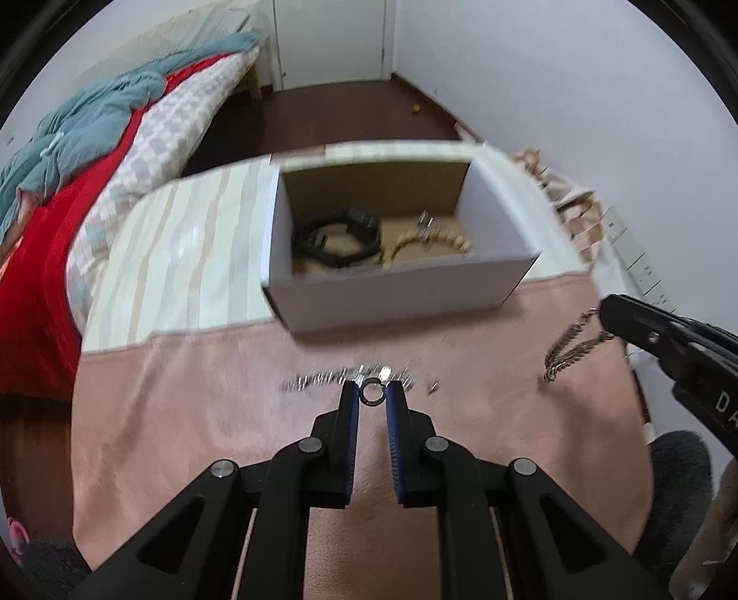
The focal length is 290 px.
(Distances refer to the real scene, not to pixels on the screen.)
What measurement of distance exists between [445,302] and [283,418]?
0.461 feet

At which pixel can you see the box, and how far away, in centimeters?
(405, 296), 18.6 centimeters

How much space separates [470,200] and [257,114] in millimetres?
1770

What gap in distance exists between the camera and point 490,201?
0.696 ft

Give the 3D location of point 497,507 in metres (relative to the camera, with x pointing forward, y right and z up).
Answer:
(0.062, 0.038, -0.061)

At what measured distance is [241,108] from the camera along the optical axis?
151.0 cm

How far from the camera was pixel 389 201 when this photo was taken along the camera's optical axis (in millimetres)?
257

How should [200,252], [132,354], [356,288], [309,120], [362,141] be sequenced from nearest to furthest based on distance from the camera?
[356,288] → [132,354] → [200,252] → [362,141] → [309,120]

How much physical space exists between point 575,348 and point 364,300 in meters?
0.16

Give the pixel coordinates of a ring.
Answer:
(373,392)

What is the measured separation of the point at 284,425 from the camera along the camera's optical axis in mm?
174

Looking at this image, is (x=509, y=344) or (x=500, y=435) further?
(x=509, y=344)

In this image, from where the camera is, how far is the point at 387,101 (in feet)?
4.92

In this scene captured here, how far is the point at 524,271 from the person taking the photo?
0.600 ft

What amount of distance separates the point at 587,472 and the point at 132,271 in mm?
481

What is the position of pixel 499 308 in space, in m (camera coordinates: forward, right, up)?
(0.226, 0.111, -0.006)

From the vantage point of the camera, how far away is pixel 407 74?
5.134 feet

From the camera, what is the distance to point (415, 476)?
69 millimetres

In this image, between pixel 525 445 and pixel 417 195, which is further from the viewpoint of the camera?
pixel 417 195
